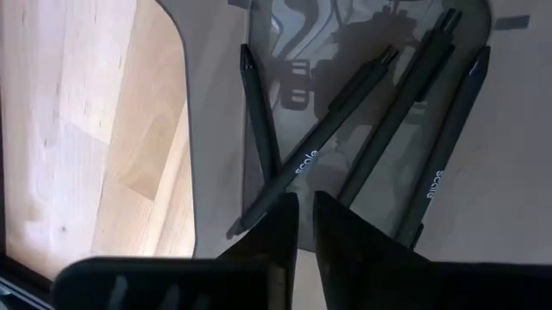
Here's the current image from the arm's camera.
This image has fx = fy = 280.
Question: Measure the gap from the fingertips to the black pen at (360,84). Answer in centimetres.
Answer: 8.3 cm

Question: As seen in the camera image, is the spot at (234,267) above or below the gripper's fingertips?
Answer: below

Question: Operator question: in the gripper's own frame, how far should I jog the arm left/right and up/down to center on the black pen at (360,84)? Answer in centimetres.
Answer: right 3.5 cm, up 4.0 cm

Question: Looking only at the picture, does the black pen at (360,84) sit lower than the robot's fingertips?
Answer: no

